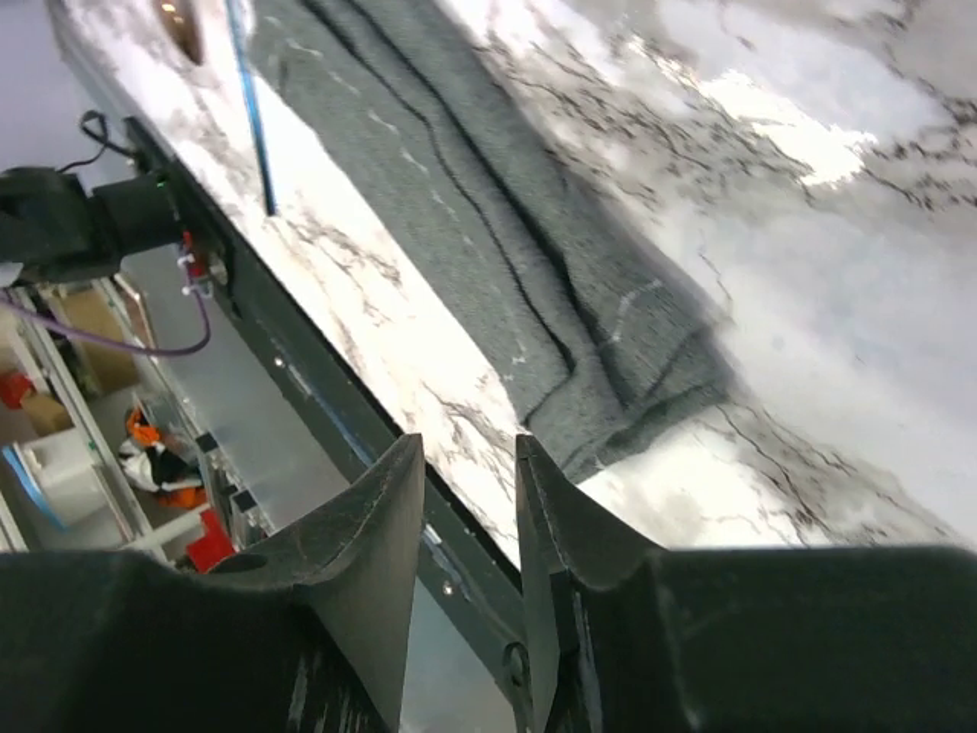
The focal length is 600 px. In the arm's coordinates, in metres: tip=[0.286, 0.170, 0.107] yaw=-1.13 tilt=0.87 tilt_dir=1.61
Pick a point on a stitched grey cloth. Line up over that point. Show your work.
Stitched grey cloth: at (602, 359)
Spot straight below the gripper: (636, 350)
Error right in the picture ≈ -0.011 m
Error up in the picture ≈ -0.008 m
Picture right, in the arm's axes = (cos(yaw), sin(yaw)) = (cos(-1.13), sin(-1.13)) = (0.427, -0.904)
Picture up, in the arm's axes = (-sin(yaw), cos(yaw)) = (0.904, 0.427)
Move = error right · picture right + error up · picture up = -0.011 · (0.427, -0.904) + (-0.008) · (0.904, 0.427) = (-0.012, 0.007) m
New position = tip + move = (0.286, 0.170) + (-0.012, 0.007) = (0.274, 0.177) m
Length of the move = √((-0.012)² + 0.007²) = 0.014 m
Already lined up (within 0.02 m)? 0.014 < 0.02, so yes
